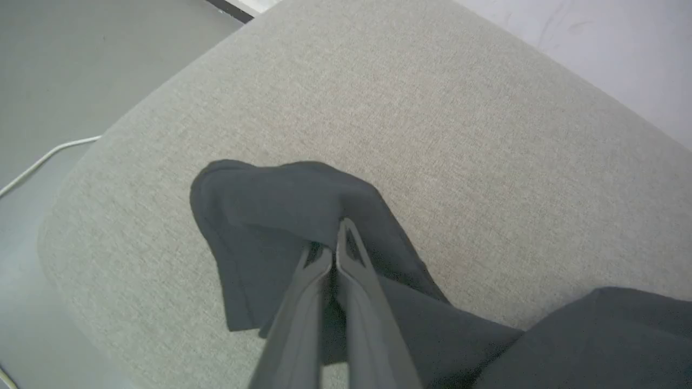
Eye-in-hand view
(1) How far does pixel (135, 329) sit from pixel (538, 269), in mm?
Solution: about 285 millimetres
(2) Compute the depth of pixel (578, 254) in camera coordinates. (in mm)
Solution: about 203 millimetres
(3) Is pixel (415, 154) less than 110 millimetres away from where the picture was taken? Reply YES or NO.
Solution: NO
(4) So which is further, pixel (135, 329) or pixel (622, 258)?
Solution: pixel (622, 258)
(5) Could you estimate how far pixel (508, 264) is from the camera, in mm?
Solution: about 194 millimetres
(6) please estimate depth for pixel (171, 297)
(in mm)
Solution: about 176 millimetres
